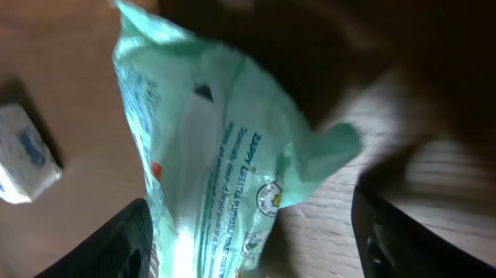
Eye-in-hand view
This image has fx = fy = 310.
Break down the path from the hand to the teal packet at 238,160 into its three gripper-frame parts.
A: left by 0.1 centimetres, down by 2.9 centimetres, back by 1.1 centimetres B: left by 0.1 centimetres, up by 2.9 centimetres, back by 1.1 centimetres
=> B
